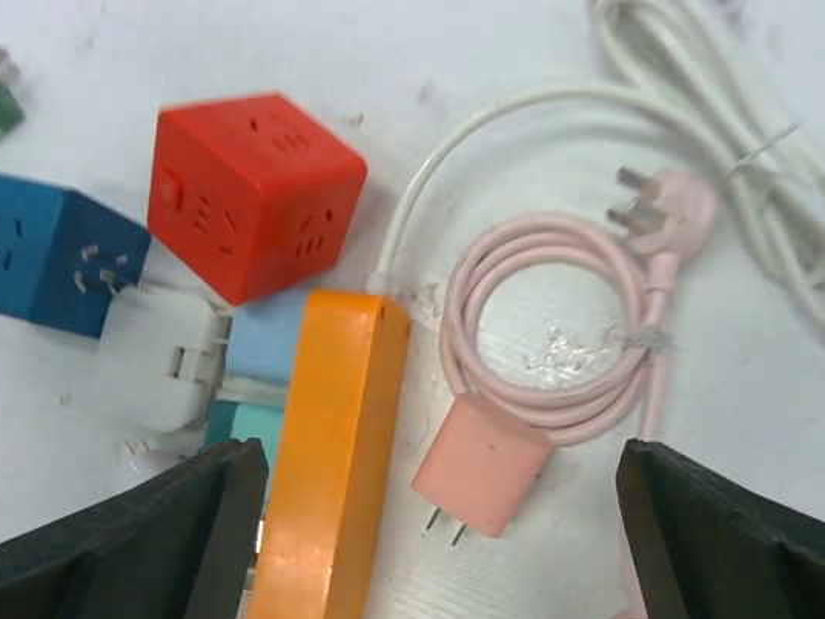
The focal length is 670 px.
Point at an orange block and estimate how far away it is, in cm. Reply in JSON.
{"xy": [344, 383], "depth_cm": 25.4}
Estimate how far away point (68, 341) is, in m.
0.335
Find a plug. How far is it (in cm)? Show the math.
Position in the image: (37, 252)
Endpoints: (20, 318), (56, 186)
Size in the image = √((56 − 20)² + (318 − 186)²) = 137 px
Physical size ≈ 5.7 cm
Depth = focal length × physical size / size in the image = 670 × 5.7 / 137 = 27.9 cm
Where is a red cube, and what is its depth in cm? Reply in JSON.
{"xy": [258, 177], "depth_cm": 23.8}
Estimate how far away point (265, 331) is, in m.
0.286
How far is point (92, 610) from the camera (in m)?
0.079
